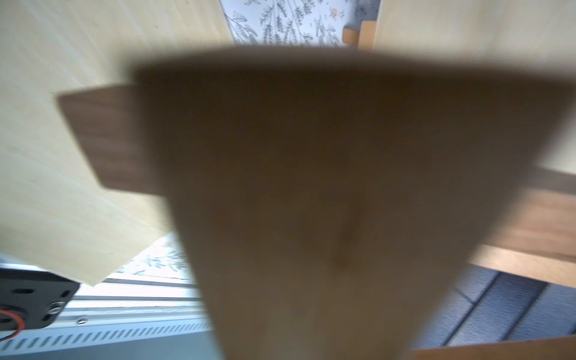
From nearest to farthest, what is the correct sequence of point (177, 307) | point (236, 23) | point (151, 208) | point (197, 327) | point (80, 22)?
point (80, 22) → point (236, 23) → point (151, 208) → point (177, 307) → point (197, 327)

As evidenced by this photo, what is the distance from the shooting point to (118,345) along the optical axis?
342 mm

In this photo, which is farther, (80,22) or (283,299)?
(80,22)

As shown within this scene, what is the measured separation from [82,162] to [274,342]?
260 mm

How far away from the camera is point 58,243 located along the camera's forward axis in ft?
0.734

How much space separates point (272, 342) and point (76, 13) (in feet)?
0.842

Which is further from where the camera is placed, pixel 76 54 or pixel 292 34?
pixel 292 34

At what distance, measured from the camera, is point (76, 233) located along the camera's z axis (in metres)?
0.229

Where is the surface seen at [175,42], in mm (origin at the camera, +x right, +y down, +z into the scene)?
(-117, -129, 204)

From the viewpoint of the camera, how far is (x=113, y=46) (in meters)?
0.181

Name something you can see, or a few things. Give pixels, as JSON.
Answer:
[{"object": "easel", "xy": [312, 187]}]

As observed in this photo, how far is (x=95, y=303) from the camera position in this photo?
0.284 m

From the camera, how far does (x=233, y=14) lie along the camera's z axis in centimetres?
22.5

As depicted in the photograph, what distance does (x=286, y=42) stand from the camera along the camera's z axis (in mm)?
273

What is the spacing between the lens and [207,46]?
221 mm

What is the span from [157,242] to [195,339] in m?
0.300

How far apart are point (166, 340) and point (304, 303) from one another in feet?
1.665

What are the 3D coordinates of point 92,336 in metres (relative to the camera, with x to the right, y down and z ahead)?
(-0.299, 0.222, 0.304)
